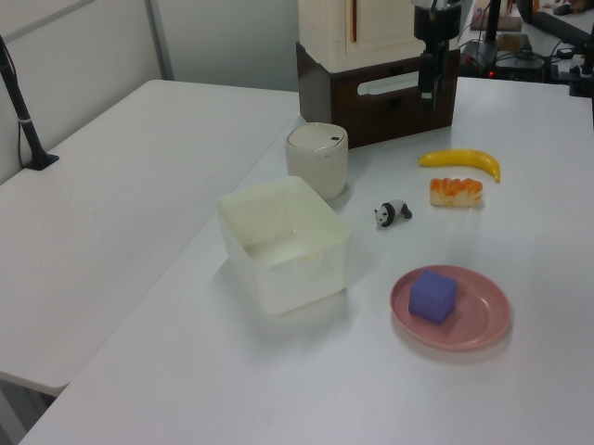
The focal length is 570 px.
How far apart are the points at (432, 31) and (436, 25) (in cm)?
1.1
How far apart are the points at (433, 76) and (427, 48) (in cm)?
5.1
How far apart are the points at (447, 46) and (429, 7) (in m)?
0.089
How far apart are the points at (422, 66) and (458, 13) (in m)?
0.100
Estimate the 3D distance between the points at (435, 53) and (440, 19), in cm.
5.4
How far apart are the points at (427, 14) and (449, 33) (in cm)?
4.9
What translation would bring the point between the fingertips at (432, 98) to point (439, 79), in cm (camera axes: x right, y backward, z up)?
1.7, -2.0, 4.0
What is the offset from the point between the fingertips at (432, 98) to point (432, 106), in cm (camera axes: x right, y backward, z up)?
-1.1, 4.4, -2.2
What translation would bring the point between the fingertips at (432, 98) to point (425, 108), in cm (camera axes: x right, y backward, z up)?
-2.3, 4.3, -2.5
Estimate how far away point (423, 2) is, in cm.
89.2
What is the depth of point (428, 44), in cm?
93.0
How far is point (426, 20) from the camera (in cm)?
91.1
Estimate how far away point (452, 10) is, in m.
0.909
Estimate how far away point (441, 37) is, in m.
0.918
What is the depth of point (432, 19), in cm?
90.9
